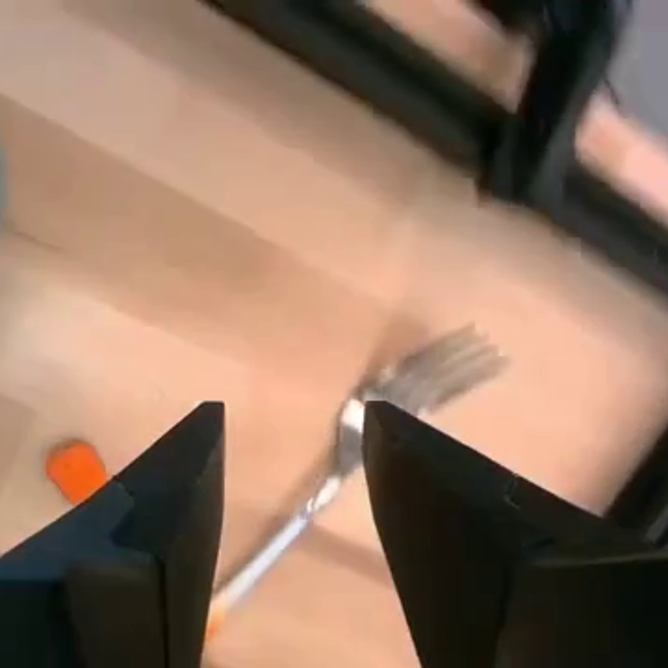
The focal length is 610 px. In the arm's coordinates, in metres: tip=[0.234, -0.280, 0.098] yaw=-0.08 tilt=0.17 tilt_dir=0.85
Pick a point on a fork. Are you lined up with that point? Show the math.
Fork: at (459, 360)
Where the gripper would land: (250, 315)
Error right in the image ≈ 0.080 m
Error up in the image ≈ -0.020 m
Image right, in the arm's axes = (cos(yaw), sin(yaw)) = (cos(-0.08), sin(-0.08)) = (0.997, -0.080)
Image up, in the arm's axes = (-sin(yaw), cos(yaw)) = (0.080, 0.997)
Move = error right × image right + error up × image up = 0.080 × (0.997, -0.080) + (-0.020) × (0.080, 0.997) = (0.078, -0.026) m
Goal = tip + move = (0.234, -0.280) + (0.078, -0.026) = (0.312, -0.306) m
Length of the move = √(0.078² + (-0.026)²) = 0.082 m
Lined up (within 0.02 m)? 0.082 ≥ 0.02, so no
